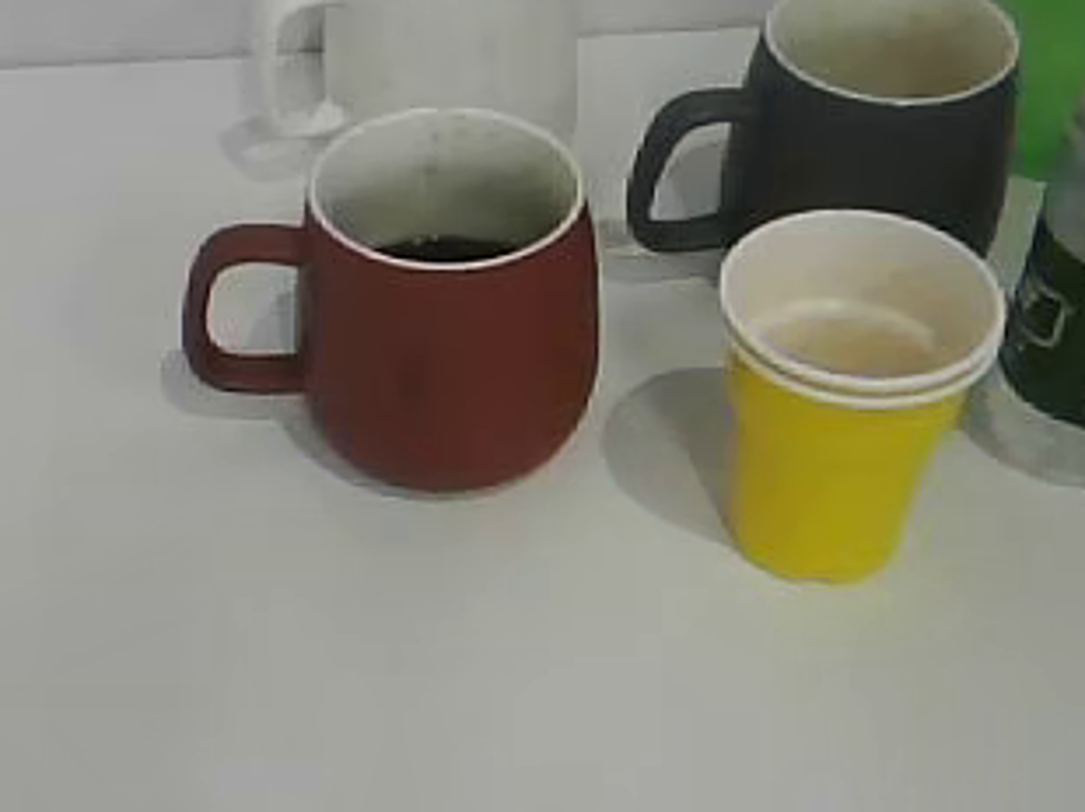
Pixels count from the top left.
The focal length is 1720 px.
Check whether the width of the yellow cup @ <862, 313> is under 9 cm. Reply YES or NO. YES
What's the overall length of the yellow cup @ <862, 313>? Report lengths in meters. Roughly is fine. About 0.10 m, I think.
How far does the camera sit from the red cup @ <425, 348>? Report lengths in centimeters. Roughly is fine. 46 cm.
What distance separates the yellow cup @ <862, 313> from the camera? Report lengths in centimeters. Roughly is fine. Maybe 48 cm.
